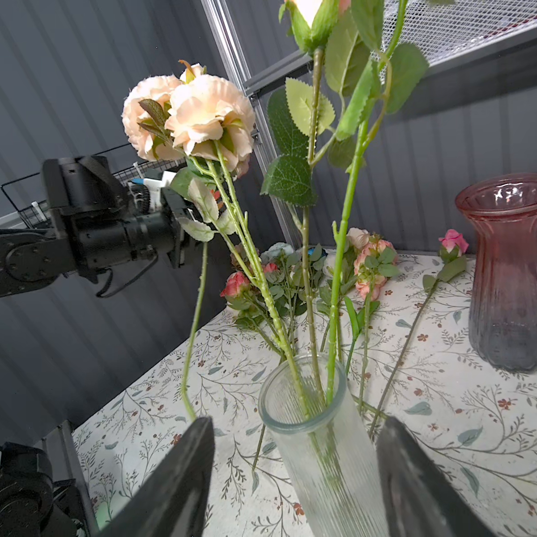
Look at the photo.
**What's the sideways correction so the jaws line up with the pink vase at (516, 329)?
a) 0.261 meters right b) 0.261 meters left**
a)

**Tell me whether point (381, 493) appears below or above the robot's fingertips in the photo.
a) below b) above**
a)

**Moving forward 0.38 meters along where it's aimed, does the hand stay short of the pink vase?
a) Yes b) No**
b)

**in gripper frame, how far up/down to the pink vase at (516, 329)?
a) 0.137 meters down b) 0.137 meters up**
a)

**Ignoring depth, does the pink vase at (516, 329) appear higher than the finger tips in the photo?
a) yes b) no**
a)

